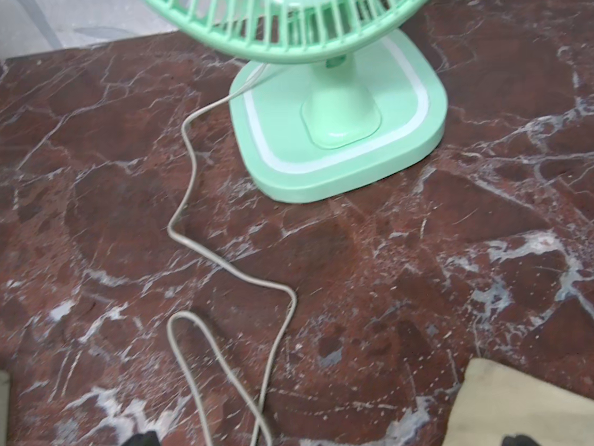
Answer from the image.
Tell me the distance from the camera to the spot at (406, 373).
=> 226mm, roughly.
Tell me: the spot at (229, 273) or the spot at (49, 154), which is nearer the camera?
=> The spot at (229, 273) is closer.
quick q: the spot at (552, 436) under 350mm from the cam?
=> yes
The spot at (440, 292) and the spot at (330, 118): which one is nearer to the camera?
=> Closer: the spot at (440, 292)
Depth estimate for the spot at (16, 413), please.
=> Close to 278mm.
